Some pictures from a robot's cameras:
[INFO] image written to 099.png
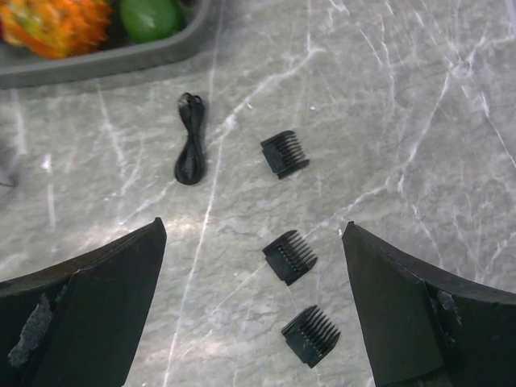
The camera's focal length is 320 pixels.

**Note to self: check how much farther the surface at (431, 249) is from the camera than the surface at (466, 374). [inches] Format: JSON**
{"answer_in": 11.6}

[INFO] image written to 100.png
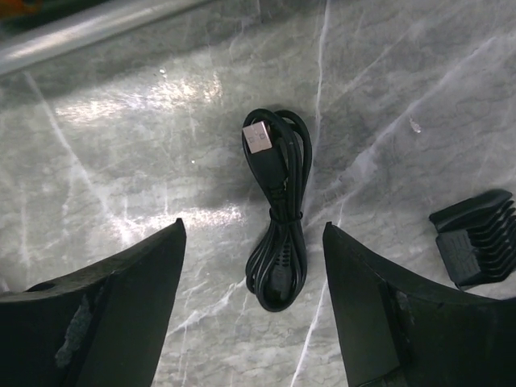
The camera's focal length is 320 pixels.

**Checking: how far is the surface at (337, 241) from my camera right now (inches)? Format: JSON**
{"answer_in": 4.6}

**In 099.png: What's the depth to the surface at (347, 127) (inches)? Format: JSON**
{"answer_in": 15.1}

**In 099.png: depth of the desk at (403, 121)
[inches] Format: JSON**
{"answer_in": 15.0}

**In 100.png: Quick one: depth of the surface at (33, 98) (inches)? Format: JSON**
{"answer_in": 6.3}

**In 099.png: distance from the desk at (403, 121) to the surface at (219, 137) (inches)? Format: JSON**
{"answer_in": 8.8}

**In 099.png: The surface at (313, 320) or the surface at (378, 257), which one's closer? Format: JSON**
{"answer": "surface at (378, 257)"}

